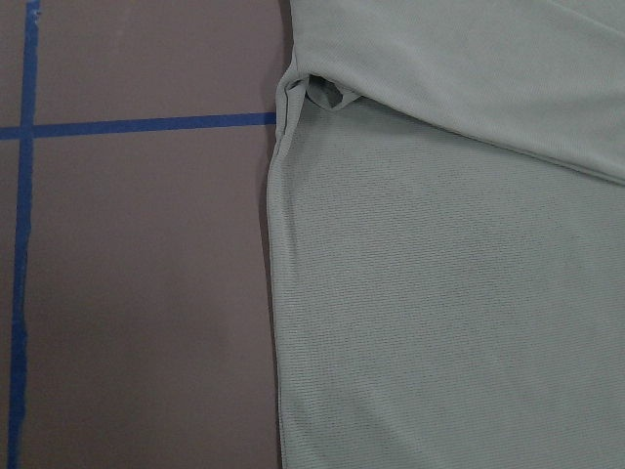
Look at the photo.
The distance between the lens and pixel (32, 327) is 0.297 metres.
Measured from the camera, pixel (244, 356) is 0.307 metres away.
Pixel (546, 305) is at a depth of 0.337 metres.
